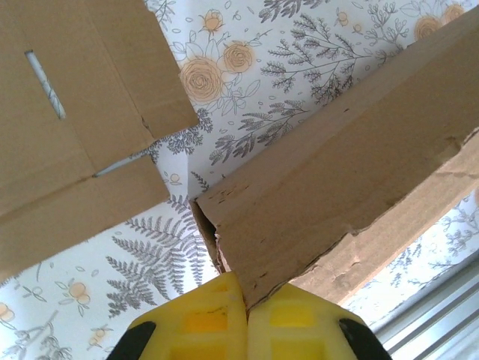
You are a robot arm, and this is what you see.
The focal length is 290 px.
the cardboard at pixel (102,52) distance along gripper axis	0.18 m
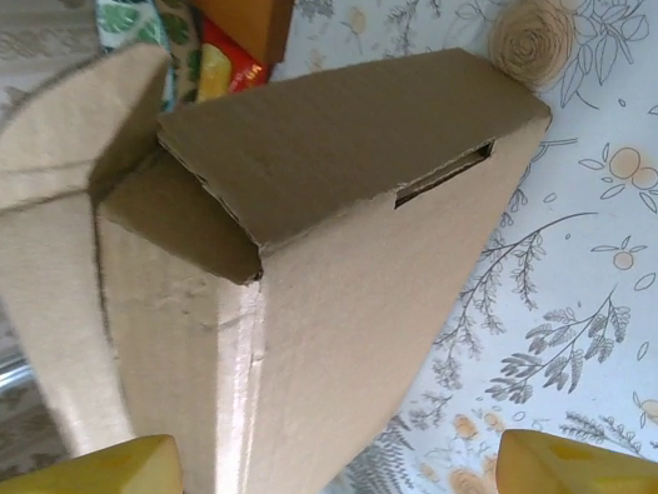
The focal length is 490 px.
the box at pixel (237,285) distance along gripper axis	0.03 m
